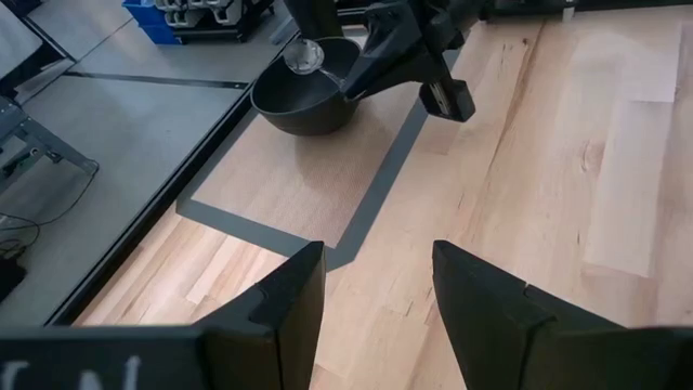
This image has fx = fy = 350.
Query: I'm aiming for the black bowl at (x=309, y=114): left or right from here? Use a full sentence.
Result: Relative to my fingers, the black bowl at (x=309, y=114) is on my left.
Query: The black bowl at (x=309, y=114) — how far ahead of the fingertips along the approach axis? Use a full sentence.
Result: Counting only the direction the gripper points, the black bowl at (x=309, y=114) is ahead of the jaw tips by 0.303 m.
